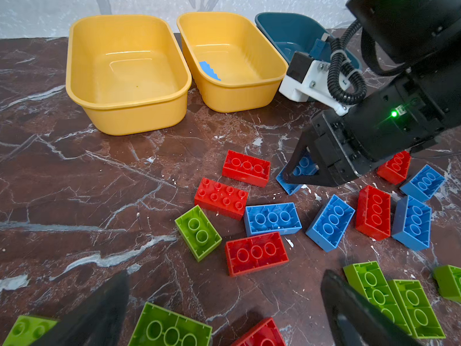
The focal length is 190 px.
<question>Measured horizontally, which side edge of the photo is a longer distance from the yellow tub at (128, 76): right or left?
[a] right
[b] left</question>
<answer>a</answer>
<question>Seen from the camera, does reaching the red lego at (253, 254) from its left put the hand between the blue brick at (330, 224) and the red lego at (253, 254)?
[a] no
[b] yes</question>
<answer>a</answer>
<question>From the camera's view, which side of the red lego at (253, 254) should you push, right or left, to slide it away from the green brick at (411, 297)?
[a] left
[b] right</question>
<answer>b</answer>
<question>If this photo were mirrored left-to-right, would the blue brick at (330, 224) then appear to the right of the green brick at (411, 297)?
[a] yes
[b] no</question>
<answer>a</answer>
<question>A scan reads the image's pixels row by row starting from the top. Which does it reach first, the blue brick at (330, 224) or the green brick at (411, 297)?
[a] the blue brick
[b] the green brick</question>
<answer>a</answer>
